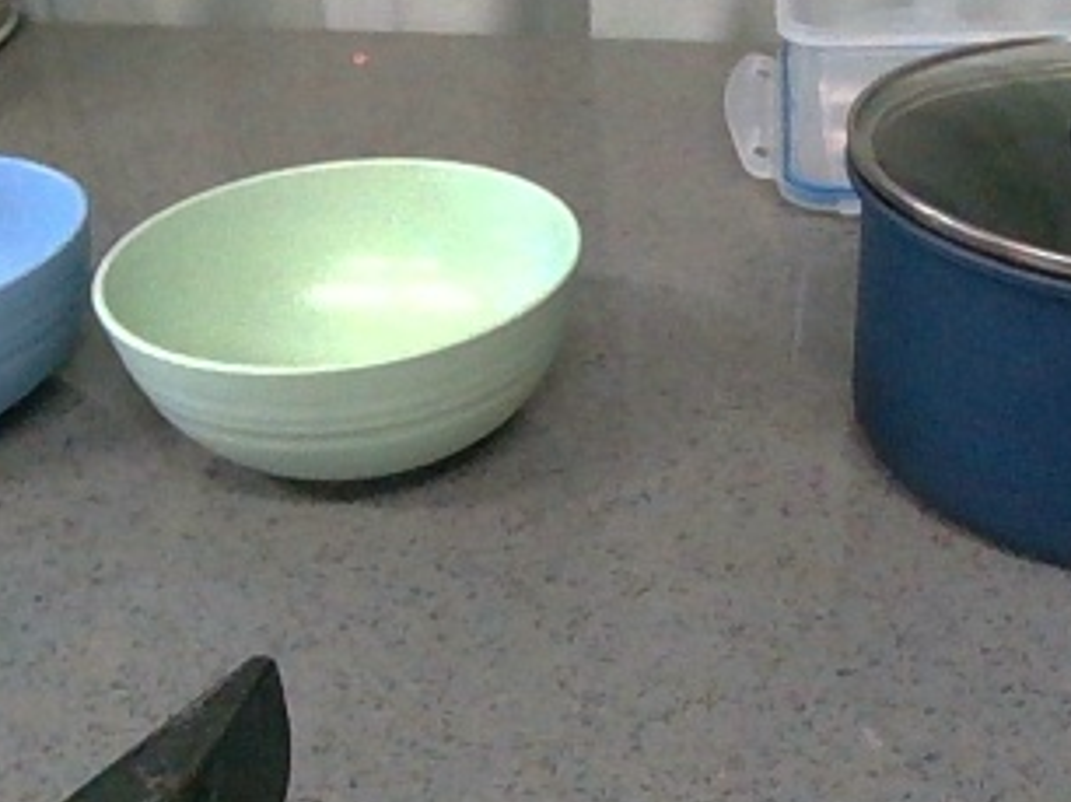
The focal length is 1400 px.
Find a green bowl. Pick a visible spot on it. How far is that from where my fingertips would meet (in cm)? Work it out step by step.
Where the fingertips would meet: pixel (828, 698), depth ≈ 10.0 cm
Green bowl: pixel (323, 316), depth ≈ 43.8 cm
Ahead = object depth - fingertip depth = 43.8 - 10.0 = 33.8 cm
Right of the fingertips ≈ -13.2 cm
Down from the fingertips ≈ -4.4 cm
Straight-line distance = √(ahead² + right² + down²) = √(33.8² + (-13.2)² + (-4.4)²) = 36.6 cm
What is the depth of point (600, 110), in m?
0.649
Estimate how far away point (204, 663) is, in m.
0.327
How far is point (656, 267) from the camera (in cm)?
50.6
